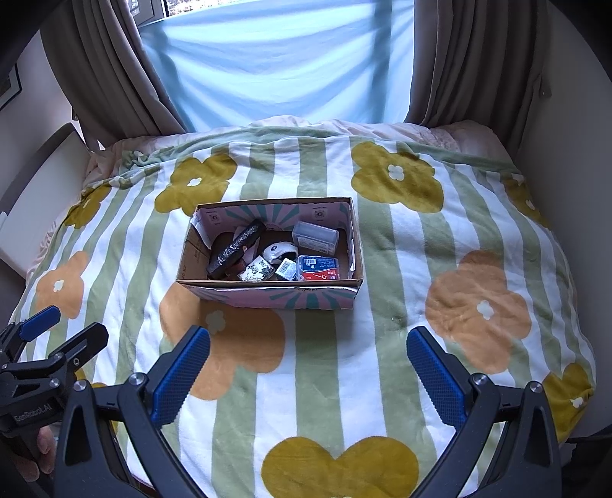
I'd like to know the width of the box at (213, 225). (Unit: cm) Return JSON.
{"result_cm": 20.5}

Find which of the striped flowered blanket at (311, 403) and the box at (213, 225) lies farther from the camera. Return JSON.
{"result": "box"}

